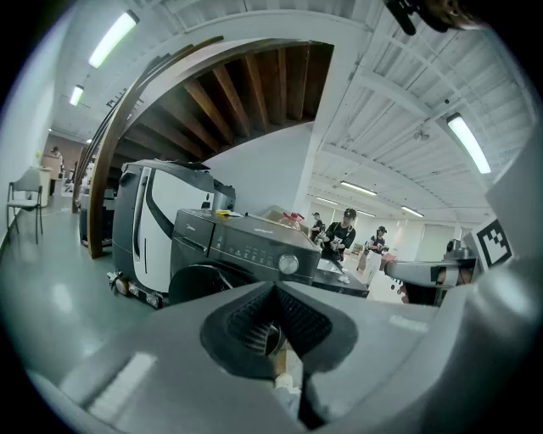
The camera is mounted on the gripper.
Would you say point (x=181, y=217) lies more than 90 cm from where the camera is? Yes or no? No
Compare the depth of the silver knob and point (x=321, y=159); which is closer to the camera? The silver knob
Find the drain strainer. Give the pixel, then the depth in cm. No drain strainer visible
